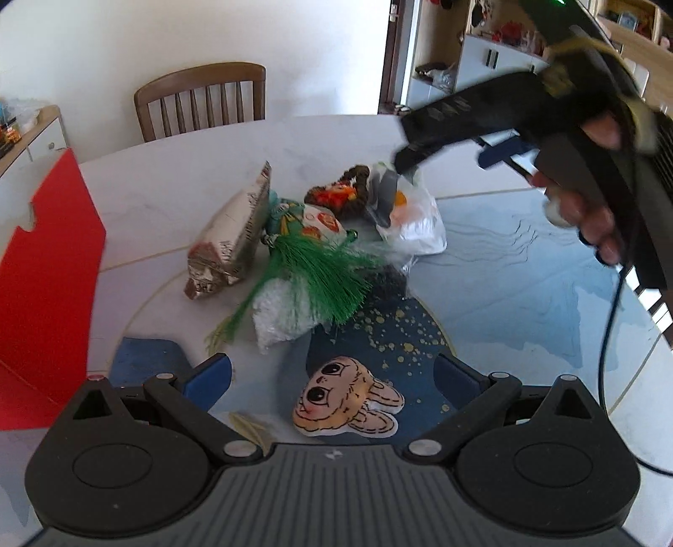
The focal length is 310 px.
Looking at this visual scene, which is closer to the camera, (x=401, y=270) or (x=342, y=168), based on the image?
(x=401, y=270)

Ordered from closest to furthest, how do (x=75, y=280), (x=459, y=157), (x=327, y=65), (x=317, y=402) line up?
(x=317, y=402), (x=75, y=280), (x=459, y=157), (x=327, y=65)

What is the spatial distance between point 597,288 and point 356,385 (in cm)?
31.2

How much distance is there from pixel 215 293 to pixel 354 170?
19.0 centimetres

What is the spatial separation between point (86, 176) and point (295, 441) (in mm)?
496

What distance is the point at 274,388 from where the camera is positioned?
0.189 m

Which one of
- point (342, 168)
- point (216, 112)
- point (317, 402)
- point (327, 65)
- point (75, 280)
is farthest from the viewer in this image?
point (327, 65)

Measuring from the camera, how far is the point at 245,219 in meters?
0.207

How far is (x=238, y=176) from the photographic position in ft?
1.158

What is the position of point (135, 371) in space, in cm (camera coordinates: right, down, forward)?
(-13.9, 6.4, 18.4)

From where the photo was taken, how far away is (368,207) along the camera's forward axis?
11.51 inches

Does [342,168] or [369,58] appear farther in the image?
[369,58]

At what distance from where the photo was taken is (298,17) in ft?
2.756

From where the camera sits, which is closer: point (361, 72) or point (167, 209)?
point (167, 209)

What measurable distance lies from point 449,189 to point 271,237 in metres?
0.250

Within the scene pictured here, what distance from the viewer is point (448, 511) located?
4.1 centimetres

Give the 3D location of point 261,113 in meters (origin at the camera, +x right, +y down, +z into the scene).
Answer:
(-0.254, -0.592, 0.986)

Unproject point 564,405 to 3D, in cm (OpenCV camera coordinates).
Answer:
(6.9, 3.7, 7.0)

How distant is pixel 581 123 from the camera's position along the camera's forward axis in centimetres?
12.4

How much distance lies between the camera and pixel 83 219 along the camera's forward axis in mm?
217

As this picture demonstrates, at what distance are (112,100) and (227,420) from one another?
118.6 cm

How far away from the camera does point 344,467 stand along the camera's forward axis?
0.176 ft

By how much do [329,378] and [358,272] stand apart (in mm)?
74
